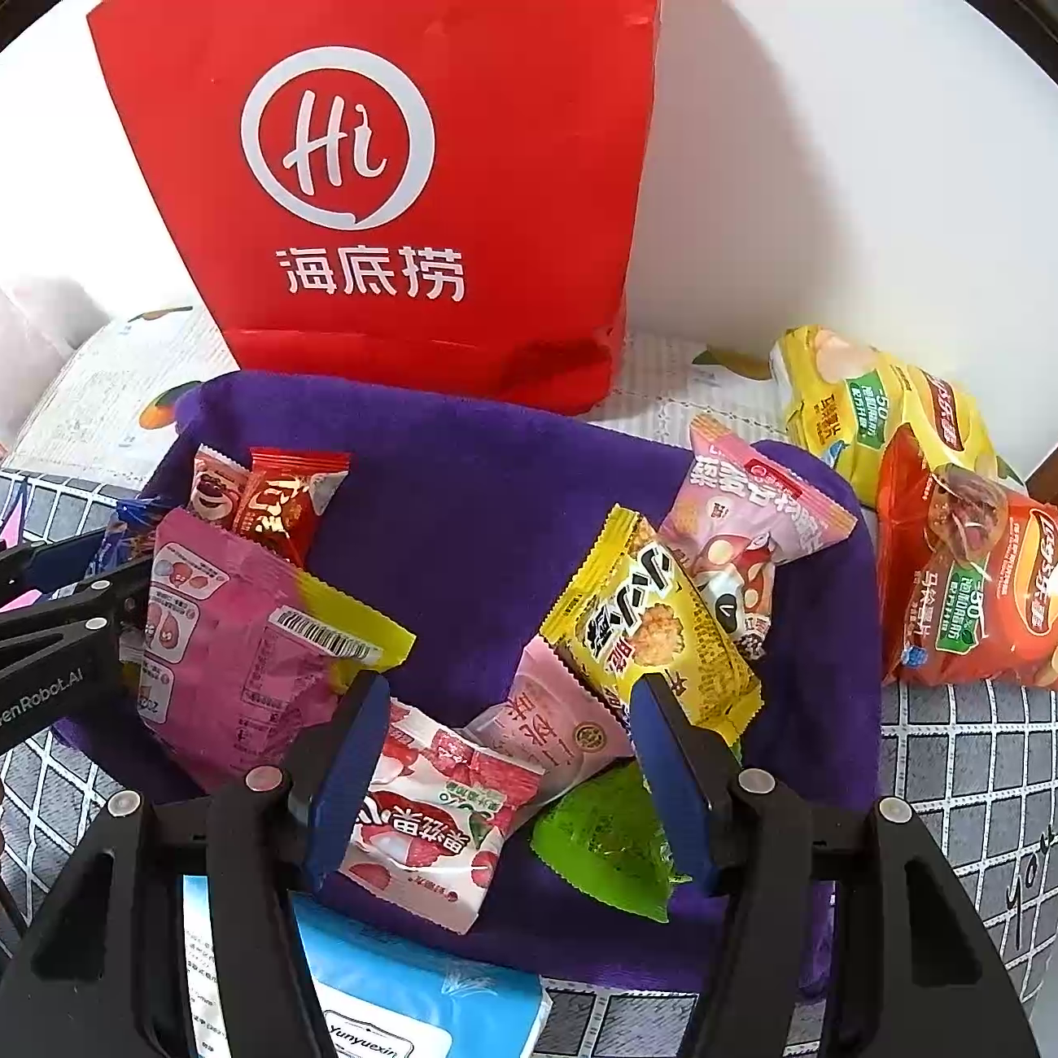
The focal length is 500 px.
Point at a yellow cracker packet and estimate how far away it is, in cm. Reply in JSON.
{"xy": [629, 615], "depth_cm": 14.8}
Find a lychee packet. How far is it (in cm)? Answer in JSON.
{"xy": [439, 813], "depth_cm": 14.6}
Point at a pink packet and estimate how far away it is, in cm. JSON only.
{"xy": [254, 648], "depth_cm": 14.3}
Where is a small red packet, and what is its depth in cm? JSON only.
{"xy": [290, 490], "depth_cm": 21.0}
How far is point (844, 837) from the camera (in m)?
0.06
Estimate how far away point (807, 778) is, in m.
0.15
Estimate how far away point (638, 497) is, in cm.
21.2
